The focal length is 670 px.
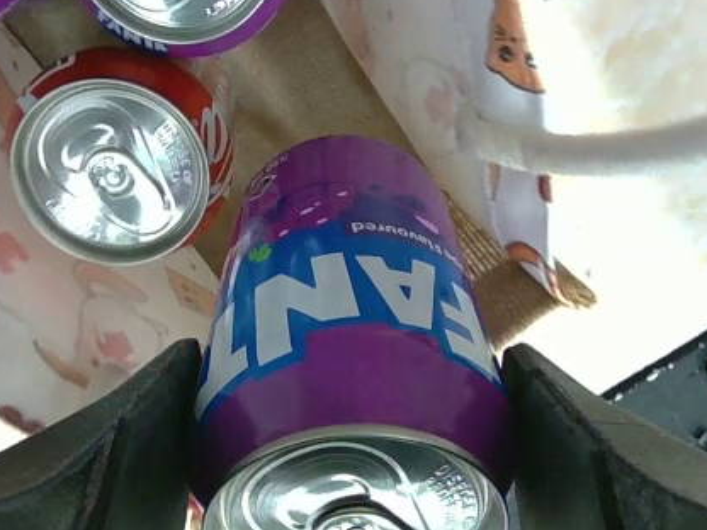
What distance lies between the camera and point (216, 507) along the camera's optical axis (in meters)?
0.108

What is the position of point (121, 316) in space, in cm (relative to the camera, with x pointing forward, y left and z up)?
(21.5, 7.5, -1.7)

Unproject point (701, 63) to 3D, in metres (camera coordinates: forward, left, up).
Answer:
(0.313, -0.164, 0.095)

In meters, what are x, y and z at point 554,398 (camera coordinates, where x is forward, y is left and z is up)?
(0.108, -0.033, -0.022)

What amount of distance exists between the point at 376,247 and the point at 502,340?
72 millimetres

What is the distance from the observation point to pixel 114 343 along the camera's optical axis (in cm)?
20.2

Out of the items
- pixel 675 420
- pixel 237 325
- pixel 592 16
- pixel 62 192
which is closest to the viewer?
pixel 237 325

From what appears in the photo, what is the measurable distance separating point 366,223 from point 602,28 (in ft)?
0.717

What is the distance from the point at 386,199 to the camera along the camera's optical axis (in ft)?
0.489

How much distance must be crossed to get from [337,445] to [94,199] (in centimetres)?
12.3

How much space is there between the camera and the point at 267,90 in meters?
0.291

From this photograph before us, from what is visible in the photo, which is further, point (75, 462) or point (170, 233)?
point (170, 233)

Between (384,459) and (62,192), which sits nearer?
(384,459)

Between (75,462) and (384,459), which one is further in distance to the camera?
(384,459)

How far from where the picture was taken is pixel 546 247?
0.580ft

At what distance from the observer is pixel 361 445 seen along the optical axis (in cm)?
10.1

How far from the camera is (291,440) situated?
99mm

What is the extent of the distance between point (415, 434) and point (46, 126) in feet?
0.449

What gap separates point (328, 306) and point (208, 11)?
0.098 meters

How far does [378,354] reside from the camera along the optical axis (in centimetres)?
10.8

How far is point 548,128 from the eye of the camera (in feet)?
0.536

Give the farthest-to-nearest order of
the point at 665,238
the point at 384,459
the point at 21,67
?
the point at 665,238 → the point at 21,67 → the point at 384,459

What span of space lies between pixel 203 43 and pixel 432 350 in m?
0.114
